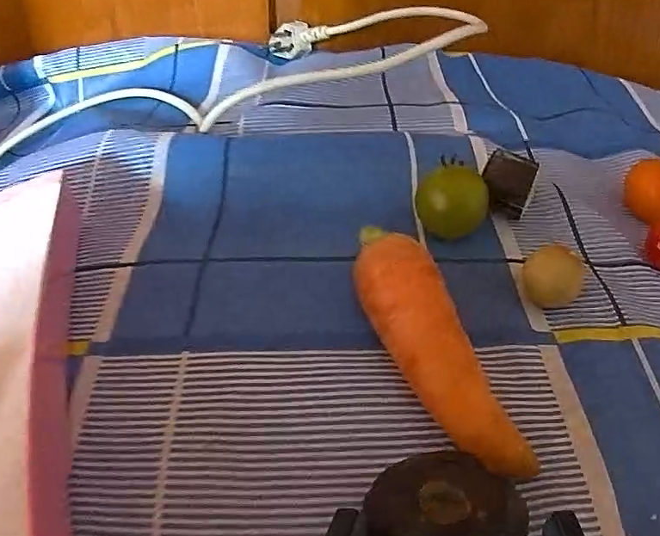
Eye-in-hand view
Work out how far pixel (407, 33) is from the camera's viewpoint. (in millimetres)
410
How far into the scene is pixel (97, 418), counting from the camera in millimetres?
165
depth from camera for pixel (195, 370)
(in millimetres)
180
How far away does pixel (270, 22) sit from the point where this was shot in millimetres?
416
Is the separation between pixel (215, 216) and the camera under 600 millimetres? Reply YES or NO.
YES
